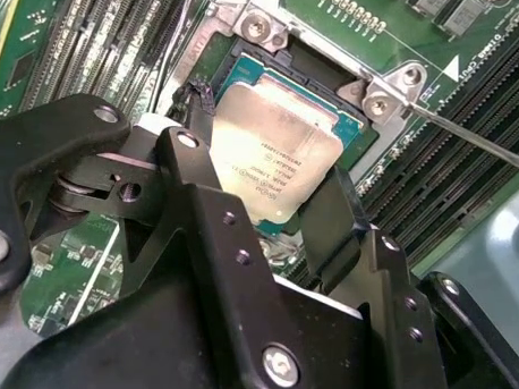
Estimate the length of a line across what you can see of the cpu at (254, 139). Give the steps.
True size ≈ 4.3 cm
Edge pixels: (214, 114), (322, 181)
Size in pixels = √((322 − 214)² + (181 − 114)²) = 127 px
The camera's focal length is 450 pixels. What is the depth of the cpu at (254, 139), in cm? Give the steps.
Depth = focal length × true size ÷ size in pixels = 450 × 4.3 ÷ 127 = 15.2 cm
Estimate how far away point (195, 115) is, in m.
0.13
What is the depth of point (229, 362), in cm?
6.3
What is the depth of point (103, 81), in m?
0.15
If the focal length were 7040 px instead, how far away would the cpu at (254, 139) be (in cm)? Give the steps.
Depth = focal length × true size ÷ size in pixels = 7040 × 4.3 ÷ 127 = 238.4 cm
